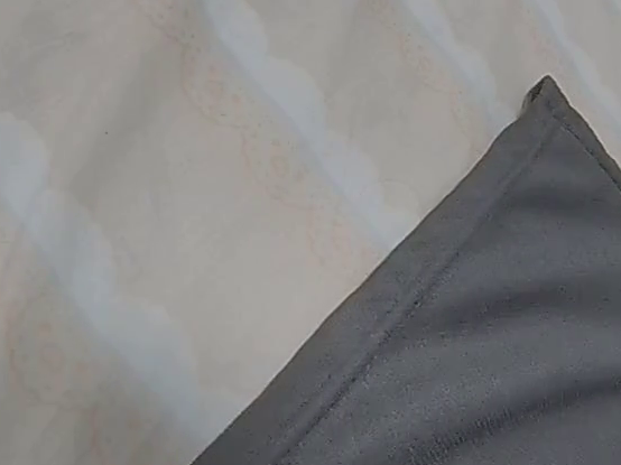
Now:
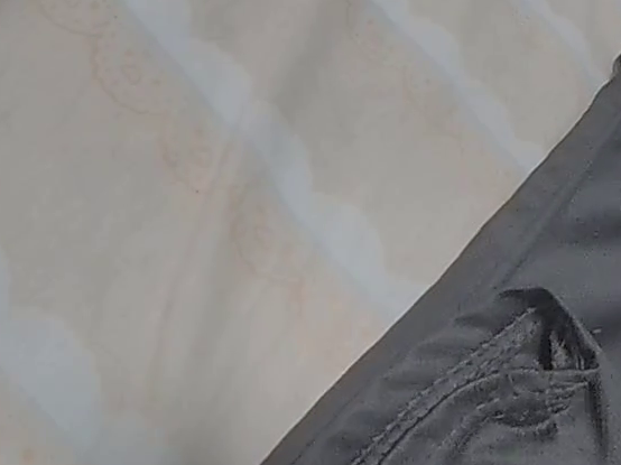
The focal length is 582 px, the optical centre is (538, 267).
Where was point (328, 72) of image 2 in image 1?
[148, 139]
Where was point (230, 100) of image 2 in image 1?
[23, 187]
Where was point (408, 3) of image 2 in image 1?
[264, 41]
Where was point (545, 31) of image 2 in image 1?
[440, 65]
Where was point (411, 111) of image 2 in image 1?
[249, 181]
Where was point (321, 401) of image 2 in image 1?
out of view
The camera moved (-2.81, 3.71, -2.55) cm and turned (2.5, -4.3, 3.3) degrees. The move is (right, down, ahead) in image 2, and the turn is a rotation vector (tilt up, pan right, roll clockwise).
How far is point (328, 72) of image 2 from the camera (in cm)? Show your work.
Match in image 1: (148, 139)
Lens distortion: too large to triangulate
Estimated depth ≈ 16.3 cm
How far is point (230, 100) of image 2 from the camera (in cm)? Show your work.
Match in image 1: (23, 187)
Lens distortion: too large to triangulate
Estimated depth ≈ 13.9 cm
